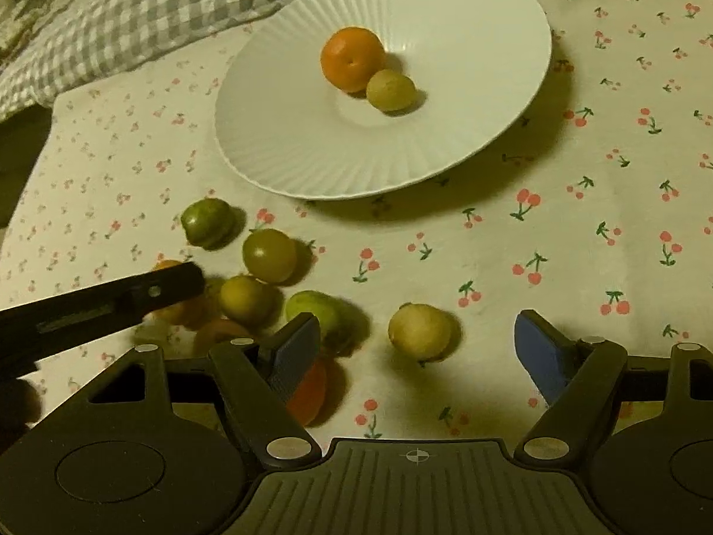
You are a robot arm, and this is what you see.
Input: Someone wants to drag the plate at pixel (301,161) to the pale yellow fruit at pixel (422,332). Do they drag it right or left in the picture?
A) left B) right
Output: B
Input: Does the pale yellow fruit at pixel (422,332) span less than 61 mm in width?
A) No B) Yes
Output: B
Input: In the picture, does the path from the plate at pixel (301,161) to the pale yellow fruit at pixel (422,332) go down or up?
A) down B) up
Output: A
